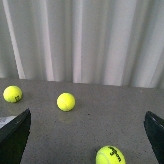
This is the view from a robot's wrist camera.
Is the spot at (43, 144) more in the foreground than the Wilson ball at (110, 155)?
No
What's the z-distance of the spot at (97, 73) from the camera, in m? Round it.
0.71 meters
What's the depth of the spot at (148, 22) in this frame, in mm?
577 millimeters
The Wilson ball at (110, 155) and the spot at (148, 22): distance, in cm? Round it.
54 centimeters
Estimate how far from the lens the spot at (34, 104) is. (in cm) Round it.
54 centimeters
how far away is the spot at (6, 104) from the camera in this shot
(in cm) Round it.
54 centimeters
